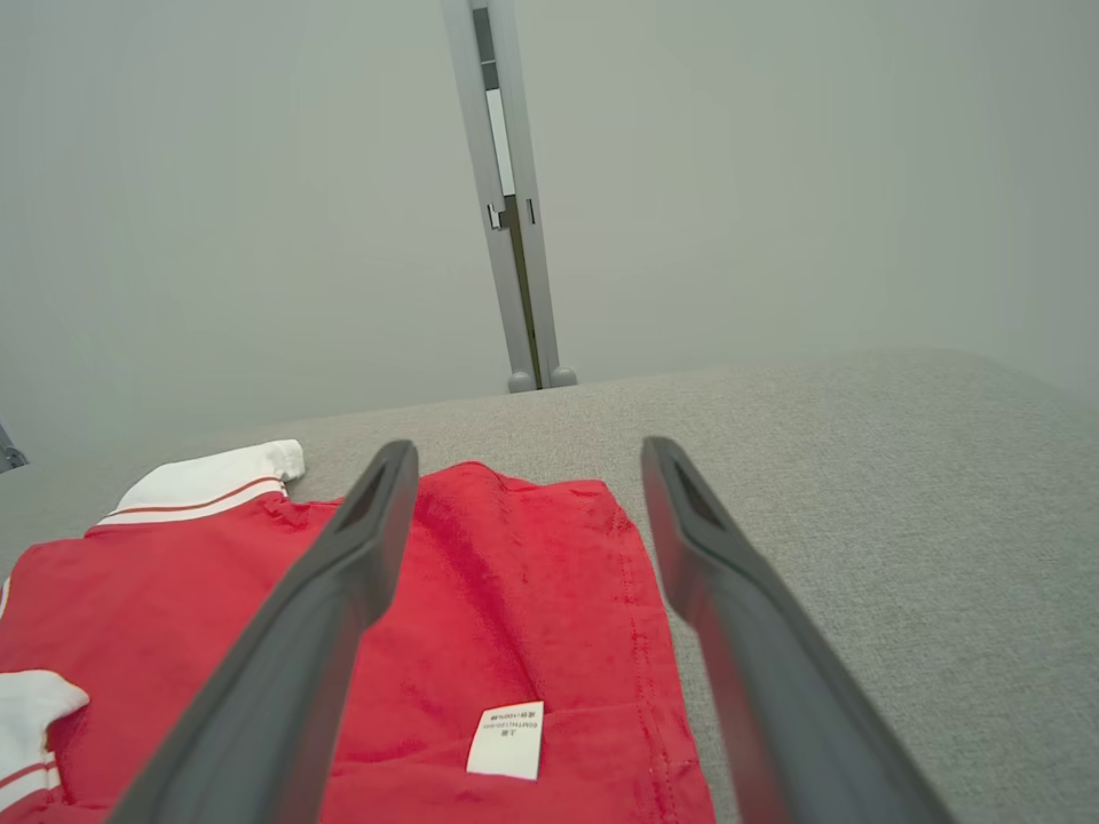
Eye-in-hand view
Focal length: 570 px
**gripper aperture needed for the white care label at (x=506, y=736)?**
approx. 2.6 centimeters

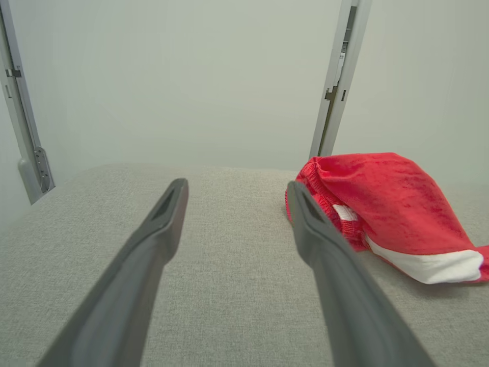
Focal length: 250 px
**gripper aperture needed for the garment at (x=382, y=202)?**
approx. 10.0 centimeters

